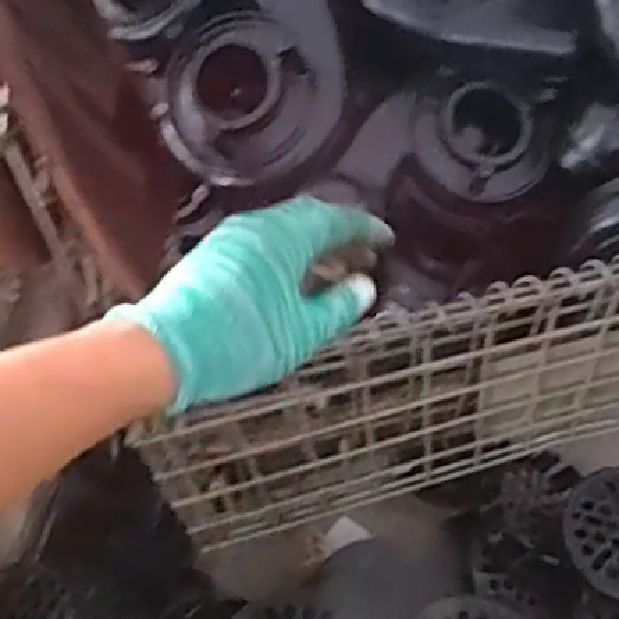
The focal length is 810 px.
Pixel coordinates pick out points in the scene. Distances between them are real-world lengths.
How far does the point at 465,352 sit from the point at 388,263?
107 millimetres

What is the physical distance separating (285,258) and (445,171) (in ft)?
0.993

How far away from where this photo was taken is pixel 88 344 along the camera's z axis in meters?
0.365

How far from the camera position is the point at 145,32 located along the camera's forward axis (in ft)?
2.259

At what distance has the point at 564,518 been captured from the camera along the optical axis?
791mm

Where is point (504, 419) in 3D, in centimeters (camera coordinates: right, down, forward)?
(17.4, 9.8, 69.8)

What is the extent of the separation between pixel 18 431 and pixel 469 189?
43.3cm

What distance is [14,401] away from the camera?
13.79 inches

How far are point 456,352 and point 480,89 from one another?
223mm

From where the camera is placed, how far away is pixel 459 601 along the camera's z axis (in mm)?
711

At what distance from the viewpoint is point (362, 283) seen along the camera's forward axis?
454 mm

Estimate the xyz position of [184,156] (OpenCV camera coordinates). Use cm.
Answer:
(-9.7, -12.1, 67.0)

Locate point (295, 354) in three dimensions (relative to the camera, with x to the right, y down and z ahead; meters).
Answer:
(-0.005, 0.023, 0.411)

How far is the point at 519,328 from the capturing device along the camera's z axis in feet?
2.013

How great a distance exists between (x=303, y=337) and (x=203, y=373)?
0.179 feet

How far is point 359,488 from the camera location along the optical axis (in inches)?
28.98

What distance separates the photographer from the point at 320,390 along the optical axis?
1.985 feet
